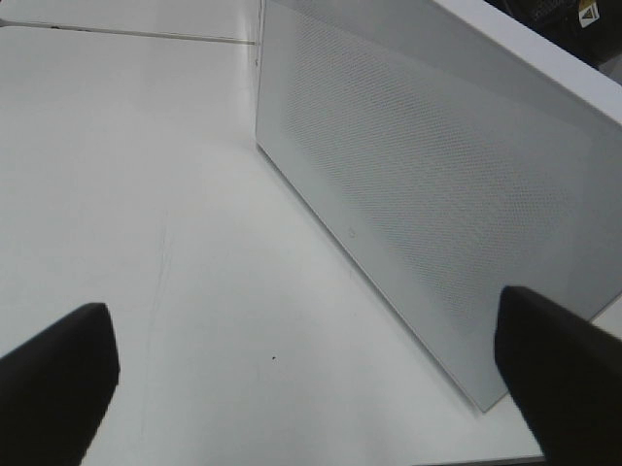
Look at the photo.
How far is the white perforated microwave panel at (437, 193) from me, looking through this camera? Tell me briefly.
=> About 29.0 cm.
Range to the surface at (275, 251)? Tell me briefly.
=> 40.8 cm or so.
Does the surface at (511, 263) appear closer to the camera than the surface at (50, 148) in this picture? Return a boolean.
=> true
What depth does the camera see the surface at (502, 135) at? Tell me briefly.
=> Roughly 23.7 cm from the viewpoint.
